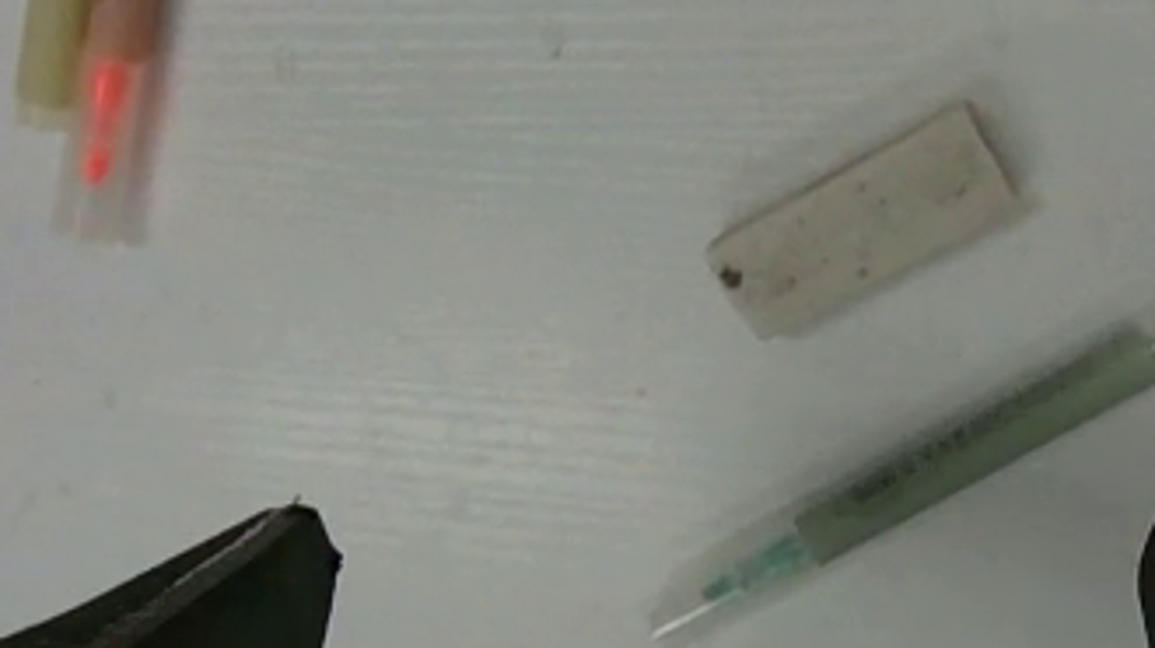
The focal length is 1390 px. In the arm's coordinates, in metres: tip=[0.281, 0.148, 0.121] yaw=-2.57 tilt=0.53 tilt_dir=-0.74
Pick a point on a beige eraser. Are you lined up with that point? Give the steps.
Beige eraser: at (922, 197)
Going straight down, the gripper lands at: (824, 267)
Gap right in the picture: about 0.017 m
Gap up in the picture: about 0.013 m
Picture right, in the arm's axes = (cos(yaw), sin(yaw)) = (cos(-2.57), sin(-2.57)) = (-0.841, -0.541)
Picture up, in the arm's axes = (-sin(yaw), cos(yaw)) = (0.541, -0.841)
Move = gap right * picture right + gap up * picture up = 0.017 * (-0.841, -0.541) + 0.013 * (0.541, -0.841) = (-0.007, -0.020) m
Goal = tip + move = (0.281, 0.148) + (-0.007, -0.020) = (0.274, 0.128) m
Distance to move = sqrt((-0.007)^2 + (-0.020)^2) = 0.021 m
Lined up (within 0.02 m)? 0.021 >= 0.02, so no
